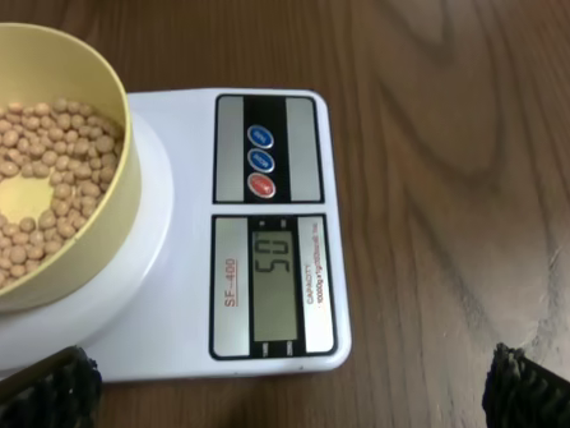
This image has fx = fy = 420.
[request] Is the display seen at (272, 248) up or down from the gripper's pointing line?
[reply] down
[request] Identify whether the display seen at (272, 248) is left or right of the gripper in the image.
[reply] left
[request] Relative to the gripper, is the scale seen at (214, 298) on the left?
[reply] yes
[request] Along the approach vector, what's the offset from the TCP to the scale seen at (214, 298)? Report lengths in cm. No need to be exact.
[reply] 8 cm
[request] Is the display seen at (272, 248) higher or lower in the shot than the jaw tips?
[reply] higher
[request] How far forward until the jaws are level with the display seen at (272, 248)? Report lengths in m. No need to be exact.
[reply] 0.10 m
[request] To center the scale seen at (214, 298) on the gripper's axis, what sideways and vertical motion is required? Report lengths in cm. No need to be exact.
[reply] 4 cm to the left, 4 cm down
